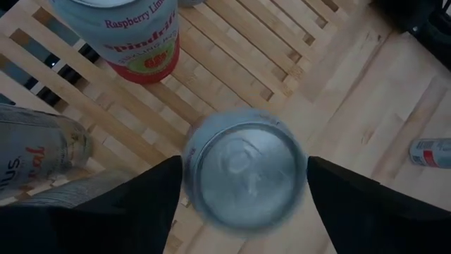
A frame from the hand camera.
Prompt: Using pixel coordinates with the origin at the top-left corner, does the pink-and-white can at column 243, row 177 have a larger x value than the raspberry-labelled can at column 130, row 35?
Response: yes

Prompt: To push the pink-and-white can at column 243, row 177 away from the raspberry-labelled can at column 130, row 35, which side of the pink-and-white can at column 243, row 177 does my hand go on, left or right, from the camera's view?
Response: left

